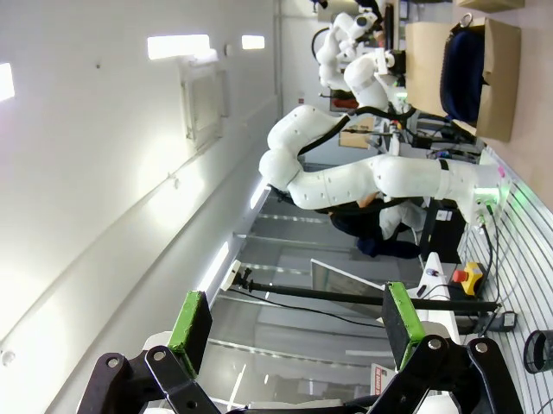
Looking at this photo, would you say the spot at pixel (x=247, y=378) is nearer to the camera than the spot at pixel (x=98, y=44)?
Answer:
no
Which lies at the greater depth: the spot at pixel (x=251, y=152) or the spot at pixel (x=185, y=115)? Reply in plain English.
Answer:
The spot at pixel (x=251, y=152) is farther.
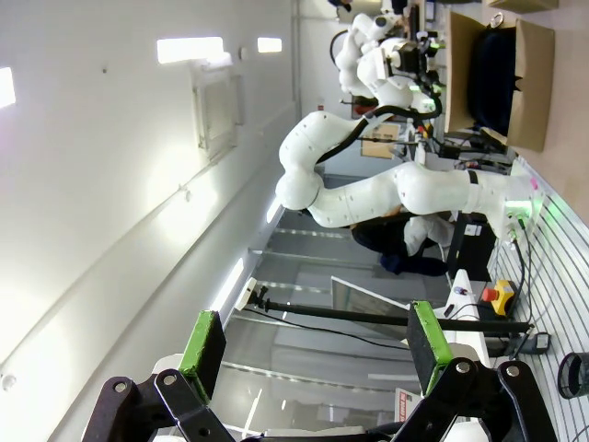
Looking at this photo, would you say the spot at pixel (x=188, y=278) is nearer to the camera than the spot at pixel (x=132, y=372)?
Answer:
no
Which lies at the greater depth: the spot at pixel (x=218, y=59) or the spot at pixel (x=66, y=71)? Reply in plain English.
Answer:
The spot at pixel (x=218, y=59) is farther.
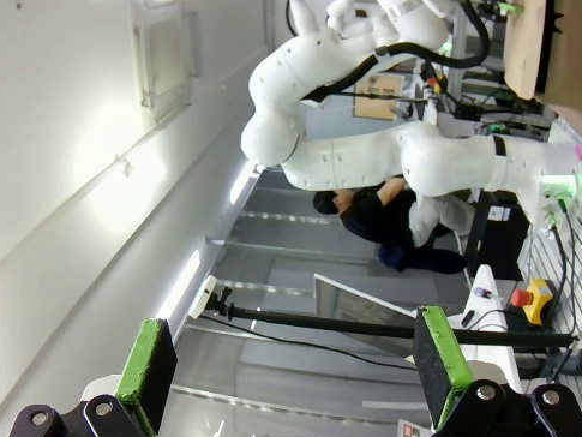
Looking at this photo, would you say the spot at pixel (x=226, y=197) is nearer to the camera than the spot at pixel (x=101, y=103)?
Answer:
no
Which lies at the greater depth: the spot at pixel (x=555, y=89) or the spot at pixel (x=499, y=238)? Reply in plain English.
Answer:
The spot at pixel (x=499, y=238) is farther.
